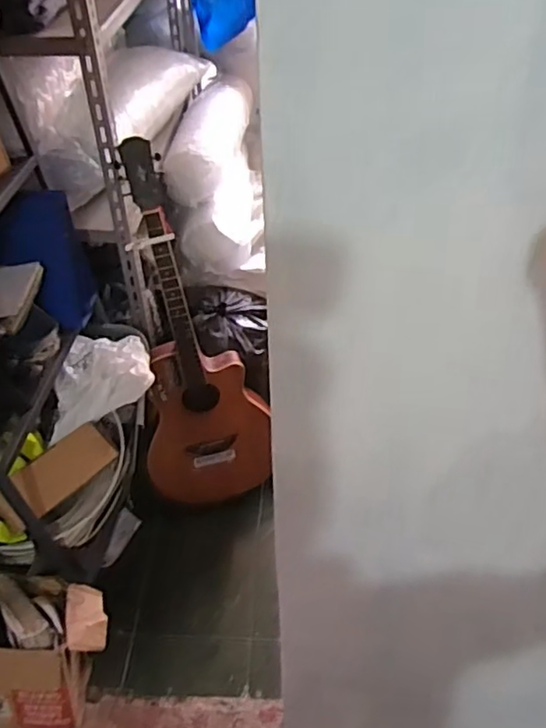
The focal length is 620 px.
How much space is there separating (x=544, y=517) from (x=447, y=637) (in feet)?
0.929

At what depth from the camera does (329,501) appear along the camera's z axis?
2.031 feet

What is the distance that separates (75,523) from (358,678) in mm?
776

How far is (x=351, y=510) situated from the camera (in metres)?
0.624

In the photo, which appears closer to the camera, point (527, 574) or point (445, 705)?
point (527, 574)

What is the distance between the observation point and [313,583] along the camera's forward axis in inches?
28.86

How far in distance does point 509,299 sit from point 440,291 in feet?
0.156

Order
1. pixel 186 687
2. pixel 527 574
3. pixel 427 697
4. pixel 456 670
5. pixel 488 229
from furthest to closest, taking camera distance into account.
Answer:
pixel 186 687
pixel 427 697
pixel 456 670
pixel 527 574
pixel 488 229

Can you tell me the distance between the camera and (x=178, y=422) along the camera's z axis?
170.3 centimetres

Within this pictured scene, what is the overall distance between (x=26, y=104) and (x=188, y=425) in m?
0.892

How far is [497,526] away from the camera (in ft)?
2.009

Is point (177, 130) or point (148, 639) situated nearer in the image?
point (148, 639)

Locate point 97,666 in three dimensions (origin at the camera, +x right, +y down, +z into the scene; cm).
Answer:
(-43.8, 76.3, 152.8)

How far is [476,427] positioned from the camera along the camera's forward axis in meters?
0.513

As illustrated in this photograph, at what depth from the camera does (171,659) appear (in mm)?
1576

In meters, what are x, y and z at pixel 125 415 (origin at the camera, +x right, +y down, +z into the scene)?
(-0.355, 0.127, 1.484)

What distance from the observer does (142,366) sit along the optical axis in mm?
1429

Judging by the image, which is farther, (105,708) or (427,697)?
(105,708)

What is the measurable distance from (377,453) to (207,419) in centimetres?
122.3

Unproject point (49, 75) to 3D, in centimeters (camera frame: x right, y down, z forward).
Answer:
(-56.6, -72.7, 159.3)

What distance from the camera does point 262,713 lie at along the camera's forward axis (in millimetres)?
1416

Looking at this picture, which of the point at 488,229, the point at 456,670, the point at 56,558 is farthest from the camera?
the point at 56,558

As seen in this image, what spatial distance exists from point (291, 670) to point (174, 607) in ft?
2.808
